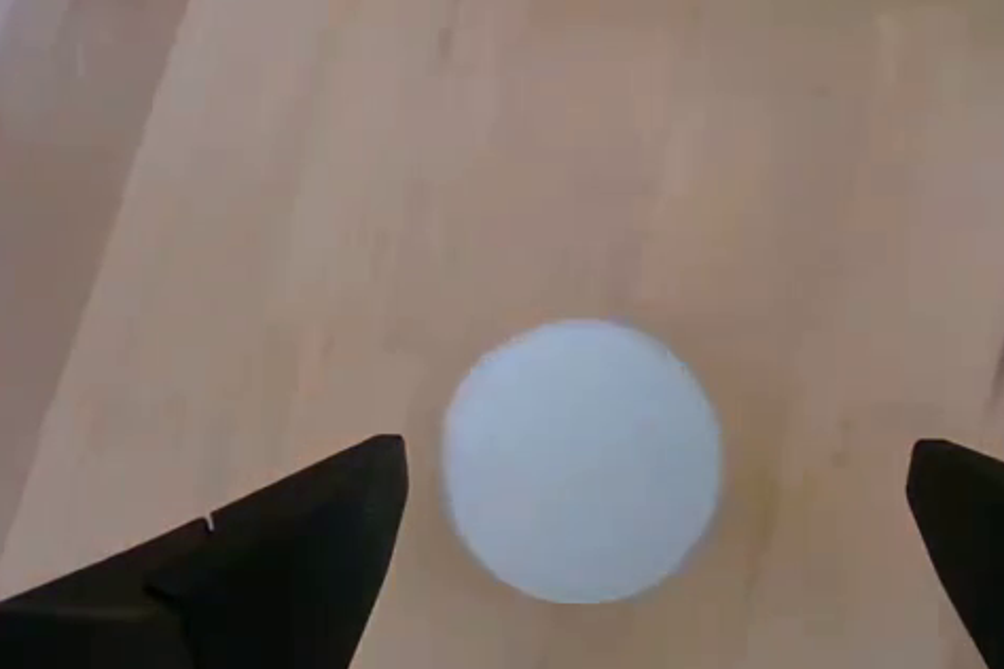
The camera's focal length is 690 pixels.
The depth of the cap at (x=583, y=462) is 0.11 m.
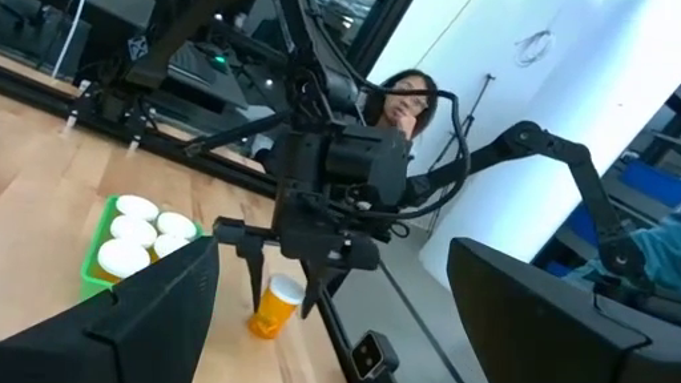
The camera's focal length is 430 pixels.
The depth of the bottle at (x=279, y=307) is 0.48 m.
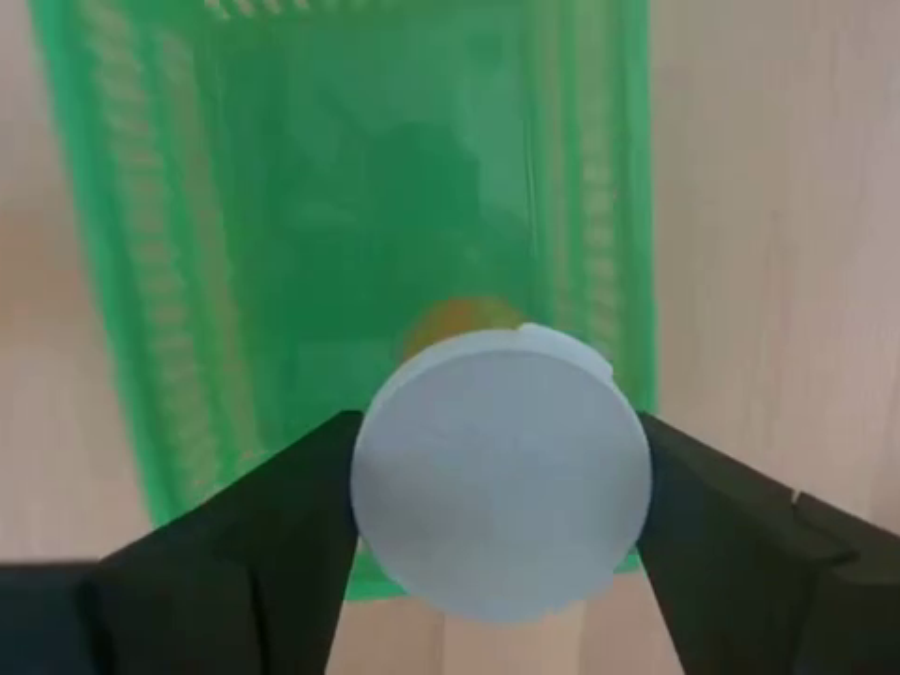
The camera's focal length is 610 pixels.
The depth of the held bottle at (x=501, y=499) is 0.09 m.
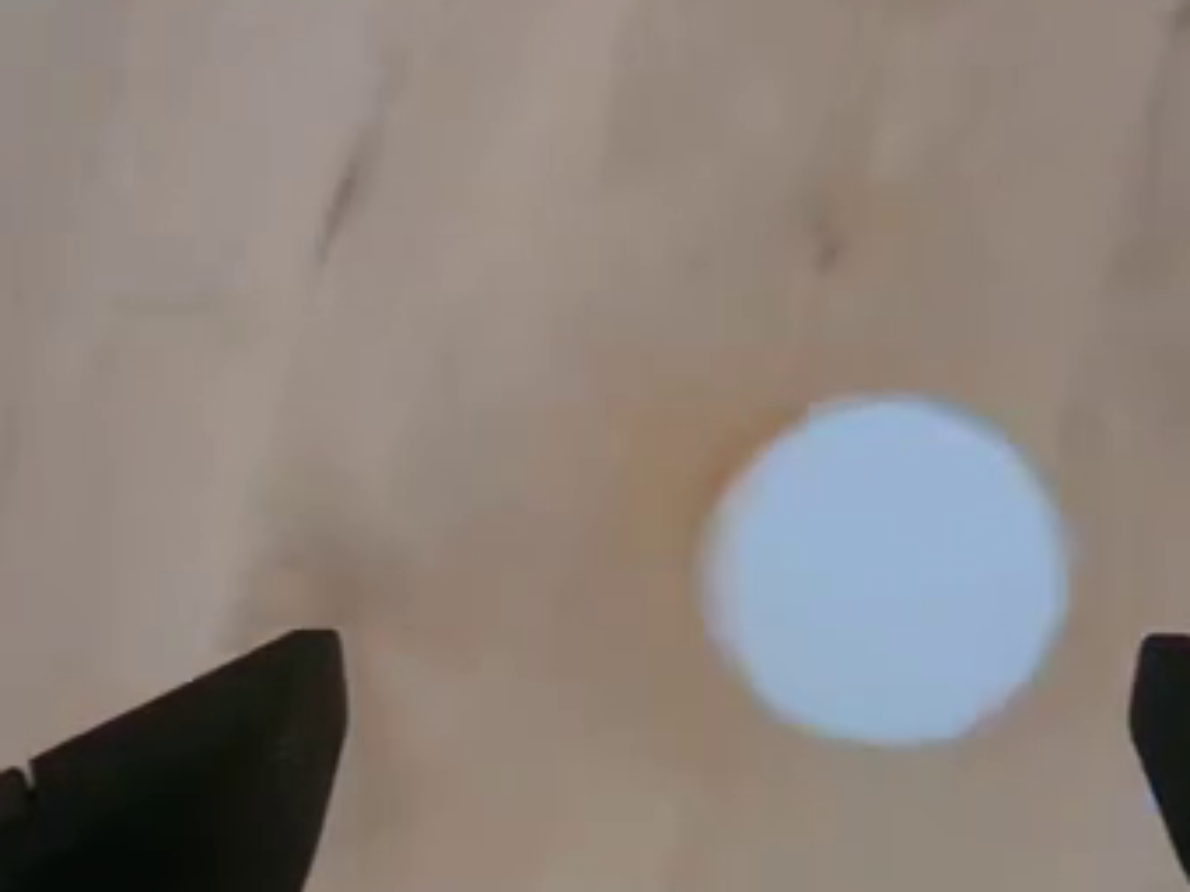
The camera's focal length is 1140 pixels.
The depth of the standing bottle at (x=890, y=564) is 0.15 m.
